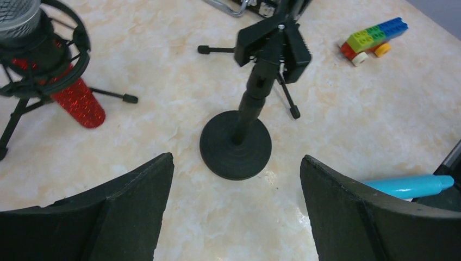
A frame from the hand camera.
<question>Would moving the gripper 20cm in its pointing direction leave it still before the round-base stand located at x=236, y=161? Yes or no?</question>
<answer>no</answer>
<question>How far away along the pointing direction is the multicoloured block train from the gripper fingertips in cm? Just the number.</question>
<answer>32.2</answer>
<question>gripper has to go left to reach the multicoloured block train? Yes or no?</question>
<answer>no</answer>
